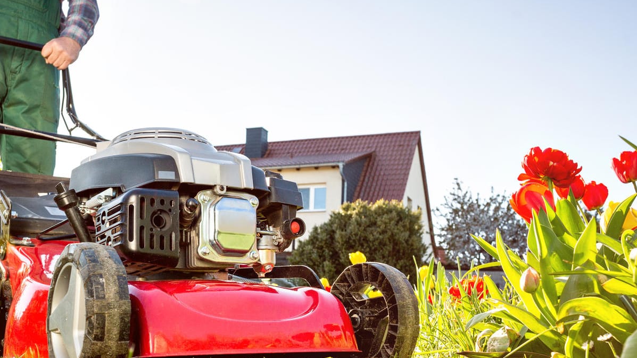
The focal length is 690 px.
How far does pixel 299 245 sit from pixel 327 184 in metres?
5.02

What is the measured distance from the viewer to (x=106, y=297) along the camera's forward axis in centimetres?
183

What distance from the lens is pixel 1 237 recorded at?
2707 millimetres

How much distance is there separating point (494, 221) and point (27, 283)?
19.7 meters

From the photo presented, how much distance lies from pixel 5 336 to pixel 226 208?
1.02 metres

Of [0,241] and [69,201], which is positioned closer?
[69,201]

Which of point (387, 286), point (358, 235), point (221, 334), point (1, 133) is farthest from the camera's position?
point (358, 235)

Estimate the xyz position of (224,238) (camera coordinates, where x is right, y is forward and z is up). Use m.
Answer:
(-0.30, 2.20, -0.19)

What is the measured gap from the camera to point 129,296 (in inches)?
75.6

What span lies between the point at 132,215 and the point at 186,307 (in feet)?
1.07

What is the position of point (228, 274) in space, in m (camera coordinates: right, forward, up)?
(-0.35, 2.66, -0.37)

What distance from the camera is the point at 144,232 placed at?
2066mm

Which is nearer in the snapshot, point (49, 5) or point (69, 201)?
point (69, 201)

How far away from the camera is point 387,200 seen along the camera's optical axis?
64.2ft

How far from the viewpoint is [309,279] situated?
106 inches

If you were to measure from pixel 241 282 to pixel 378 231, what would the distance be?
1104 centimetres

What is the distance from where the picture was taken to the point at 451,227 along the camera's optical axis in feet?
70.6

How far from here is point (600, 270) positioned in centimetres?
170

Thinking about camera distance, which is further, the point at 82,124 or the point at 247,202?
the point at 82,124

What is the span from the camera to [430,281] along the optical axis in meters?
3.95

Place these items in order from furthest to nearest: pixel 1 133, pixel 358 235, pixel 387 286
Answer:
pixel 358 235, pixel 1 133, pixel 387 286

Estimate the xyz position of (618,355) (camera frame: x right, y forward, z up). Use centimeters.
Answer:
(80, 184, -47)

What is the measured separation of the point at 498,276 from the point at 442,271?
8.47 m
